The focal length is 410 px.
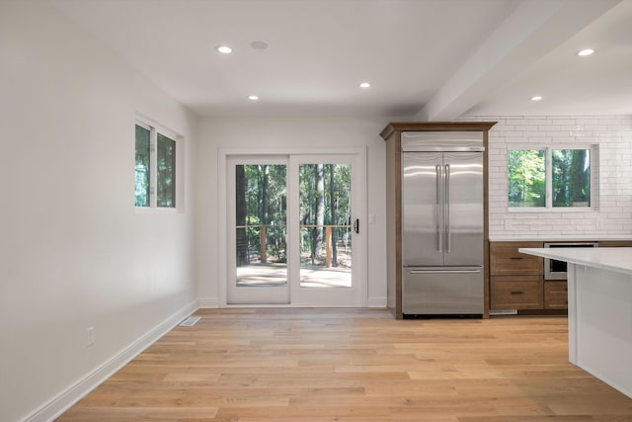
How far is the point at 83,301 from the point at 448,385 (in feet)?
8.31

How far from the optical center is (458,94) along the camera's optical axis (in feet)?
12.1

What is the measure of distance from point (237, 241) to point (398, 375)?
2.95m

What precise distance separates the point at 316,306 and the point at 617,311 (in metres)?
3.28

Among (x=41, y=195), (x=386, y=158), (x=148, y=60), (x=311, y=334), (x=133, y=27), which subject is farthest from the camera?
(x=386, y=158)

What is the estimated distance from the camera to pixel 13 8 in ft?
7.04

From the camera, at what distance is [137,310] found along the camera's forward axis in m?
3.54

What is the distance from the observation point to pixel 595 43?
3000 millimetres

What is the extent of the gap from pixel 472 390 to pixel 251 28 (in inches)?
113

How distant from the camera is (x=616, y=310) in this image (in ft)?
9.11

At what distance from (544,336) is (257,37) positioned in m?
3.75

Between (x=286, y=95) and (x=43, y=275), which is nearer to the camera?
(x=43, y=275)

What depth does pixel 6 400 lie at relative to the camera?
208 centimetres

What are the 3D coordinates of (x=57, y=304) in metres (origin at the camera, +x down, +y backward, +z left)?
(0.56, -2.48, 1.55)

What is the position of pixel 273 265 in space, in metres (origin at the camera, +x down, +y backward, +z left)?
(0.71, -5.37, 0.56)

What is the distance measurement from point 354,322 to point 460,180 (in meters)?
1.97

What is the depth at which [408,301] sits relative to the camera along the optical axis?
463 centimetres

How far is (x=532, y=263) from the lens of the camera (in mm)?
4688

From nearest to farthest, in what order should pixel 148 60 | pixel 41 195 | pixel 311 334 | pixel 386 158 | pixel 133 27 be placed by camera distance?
1. pixel 41 195
2. pixel 133 27
3. pixel 148 60
4. pixel 311 334
5. pixel 386 158

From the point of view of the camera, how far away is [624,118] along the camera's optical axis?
520cm

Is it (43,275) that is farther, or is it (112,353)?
(112,353)

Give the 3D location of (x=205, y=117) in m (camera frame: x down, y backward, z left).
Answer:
(-1.20, -5.29, 1.41)
